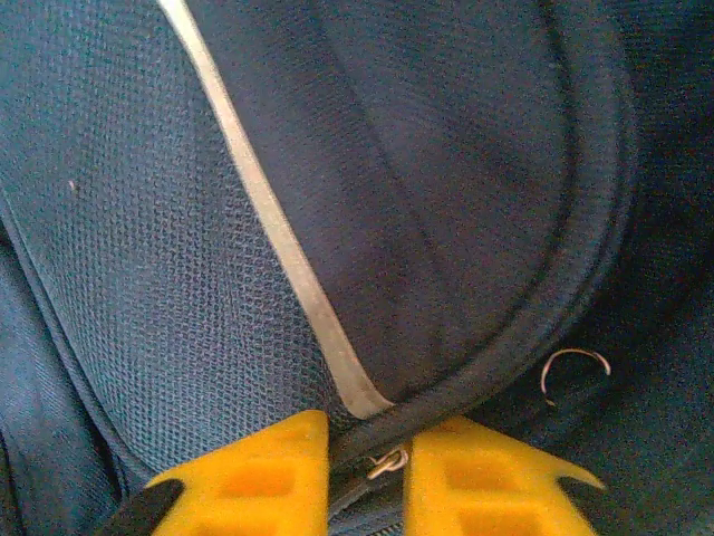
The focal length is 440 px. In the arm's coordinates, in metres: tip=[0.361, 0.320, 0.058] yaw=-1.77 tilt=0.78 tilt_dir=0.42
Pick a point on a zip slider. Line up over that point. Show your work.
Zip slider: at (395, 458)
Spot straight below the gripper: (366, 435)
Offset right in the image ≈ 0.009 m
Offset up in the image ≈ -0.002 m
Image right, in the arm's axes = (cos(yaw), sin(yaw)) = (cos(-1.77), sin(-1.77)) = (-0.198, -0.980)
Image up, in the arm's axes = (-sin(yaw), cos(yaw)) = (0.980, -0.198)
Move = offset right * image right + offset up * image up = 0.009 * (-0.198, -0.980) + (-0.002) * (0.980, -0.198) = (-0.004, -0.008) m
Goal = tip + move = (0.361, 0.320) + (-0.004, -0.008) = (0.357, 0.312) m
Distance to move = sqrt((-0.004)^2 + (-0.008)^2) = 0.009 m
Lined up before moving (within 0.02 m)? 0.009 < 0.02, so yes
